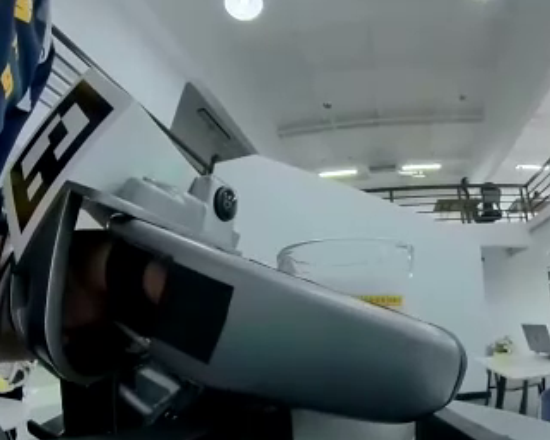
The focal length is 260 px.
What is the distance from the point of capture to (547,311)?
3.524 m

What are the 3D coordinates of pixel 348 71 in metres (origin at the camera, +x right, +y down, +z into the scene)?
(1.414, -3.304, 5.327)

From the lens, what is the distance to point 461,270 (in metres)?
2.649

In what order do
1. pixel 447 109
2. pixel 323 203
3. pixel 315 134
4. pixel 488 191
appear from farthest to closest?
pixel 315 134 > pixel 447 109 > pixel 488 191 > pixel 323 203

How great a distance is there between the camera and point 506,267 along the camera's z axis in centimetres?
425.4

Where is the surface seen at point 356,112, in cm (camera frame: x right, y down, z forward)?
(193.4, -279.2, 631.3)

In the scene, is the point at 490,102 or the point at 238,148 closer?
the point at 490,102

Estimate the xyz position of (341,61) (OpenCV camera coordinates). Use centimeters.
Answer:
(120.9, -340.9, 513.7)

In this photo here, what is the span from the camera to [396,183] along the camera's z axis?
7827 millimetres

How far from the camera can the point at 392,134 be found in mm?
6636

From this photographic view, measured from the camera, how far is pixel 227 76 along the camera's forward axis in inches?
196.99

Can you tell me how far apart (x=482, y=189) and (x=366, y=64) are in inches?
143.26

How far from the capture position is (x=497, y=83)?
4263 millimetres

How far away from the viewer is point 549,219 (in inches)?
113.26

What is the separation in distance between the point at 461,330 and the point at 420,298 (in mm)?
684

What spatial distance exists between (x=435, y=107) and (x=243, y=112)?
4571 mm

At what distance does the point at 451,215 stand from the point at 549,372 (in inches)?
181.17

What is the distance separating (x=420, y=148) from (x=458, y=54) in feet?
10.202

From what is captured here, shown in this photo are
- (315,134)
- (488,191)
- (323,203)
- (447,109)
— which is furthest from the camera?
(315,134)

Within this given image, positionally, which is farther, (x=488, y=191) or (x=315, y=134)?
(x=315, y=134)

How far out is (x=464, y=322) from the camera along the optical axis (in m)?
2.408

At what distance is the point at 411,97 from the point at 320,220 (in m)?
4.468

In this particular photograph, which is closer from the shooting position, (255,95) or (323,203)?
(323,203)
